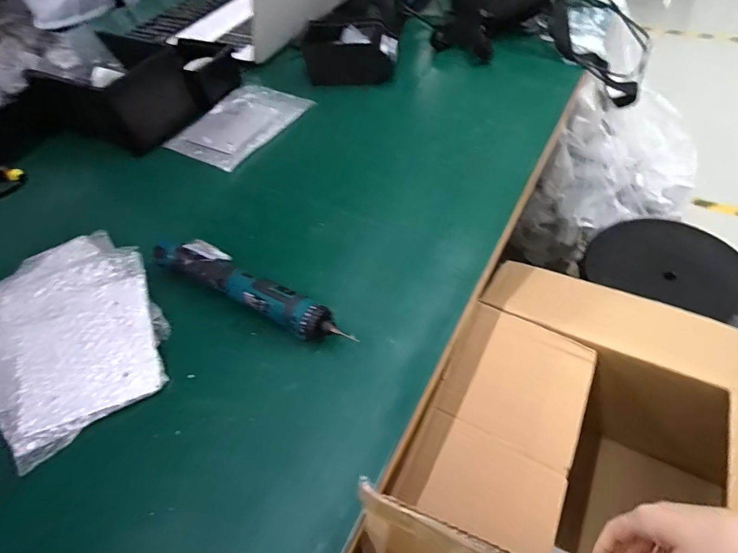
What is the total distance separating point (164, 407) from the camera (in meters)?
0.451

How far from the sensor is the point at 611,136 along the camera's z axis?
3.006 ft

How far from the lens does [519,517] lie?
44.7cm

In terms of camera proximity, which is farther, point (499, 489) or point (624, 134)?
point (624, 134)

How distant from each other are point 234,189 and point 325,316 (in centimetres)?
29.7

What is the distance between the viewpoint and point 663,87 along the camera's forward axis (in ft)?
7.012

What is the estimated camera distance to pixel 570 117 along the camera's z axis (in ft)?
2.981

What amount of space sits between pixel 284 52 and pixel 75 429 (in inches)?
31.01

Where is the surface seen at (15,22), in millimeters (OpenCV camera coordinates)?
(-1586, -1147, 2012)

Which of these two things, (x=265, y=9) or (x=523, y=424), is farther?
(x=265, y=9)

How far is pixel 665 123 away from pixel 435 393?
2.835 feet

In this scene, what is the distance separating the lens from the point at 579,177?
93.2 centimetres

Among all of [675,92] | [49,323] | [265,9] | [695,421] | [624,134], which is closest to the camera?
[49,323]

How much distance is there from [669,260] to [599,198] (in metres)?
0.254

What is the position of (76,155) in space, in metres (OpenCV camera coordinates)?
(-0.512, -0.213, 0.777)

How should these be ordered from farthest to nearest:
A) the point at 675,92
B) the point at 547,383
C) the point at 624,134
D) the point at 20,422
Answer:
the point at 675,92 → the point at 624,134 → the point at 547,383 → the point at 20,422

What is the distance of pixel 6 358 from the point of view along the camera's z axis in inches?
18.23

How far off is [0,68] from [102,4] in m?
0.494

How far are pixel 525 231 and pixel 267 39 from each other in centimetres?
76.9

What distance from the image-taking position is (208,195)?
2.346 ft

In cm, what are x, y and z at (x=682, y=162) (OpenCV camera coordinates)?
(74.3, -26.9, 94.3)

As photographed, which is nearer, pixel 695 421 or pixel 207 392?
pixel 207 392

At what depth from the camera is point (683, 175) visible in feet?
3.163
